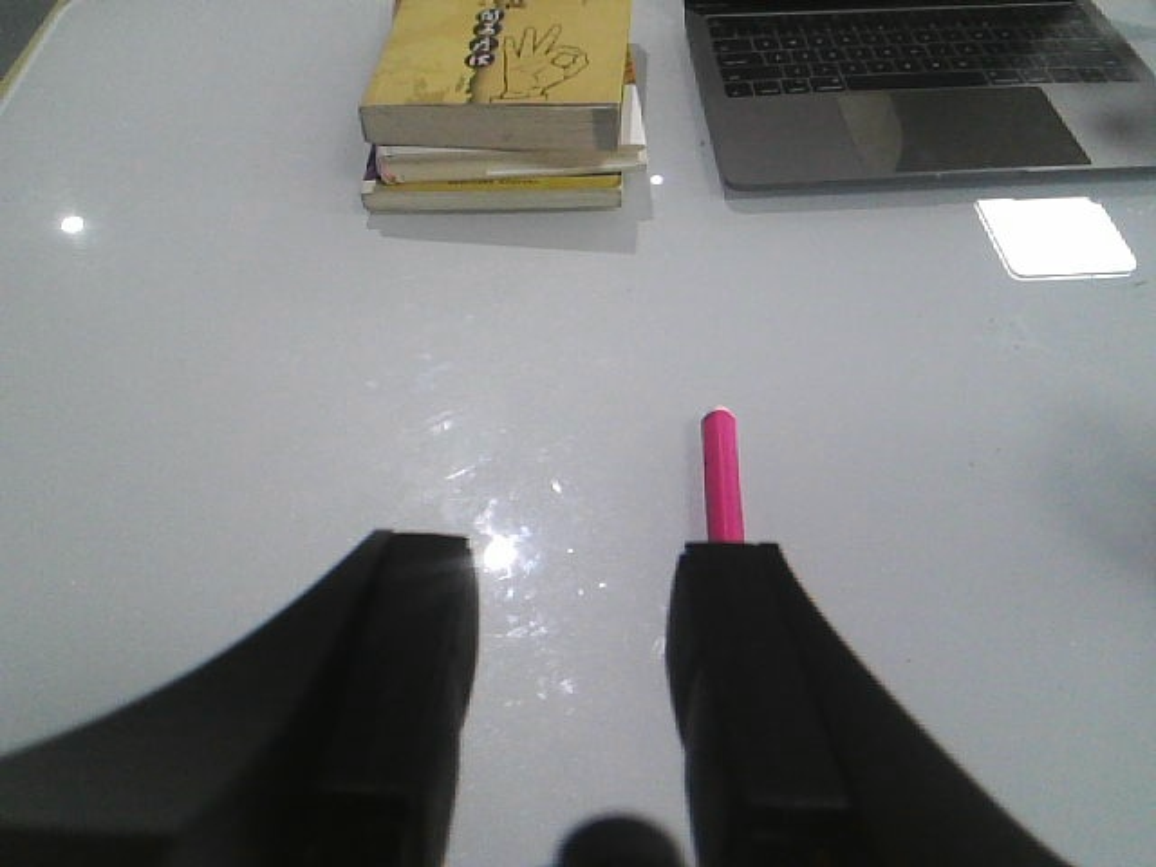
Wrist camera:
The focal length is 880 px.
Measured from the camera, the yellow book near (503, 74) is 50.1 cm away.
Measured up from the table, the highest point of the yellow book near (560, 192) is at 1.6 cm.
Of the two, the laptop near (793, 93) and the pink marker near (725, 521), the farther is the laptop.
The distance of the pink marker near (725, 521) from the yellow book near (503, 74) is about 28.5 cm.
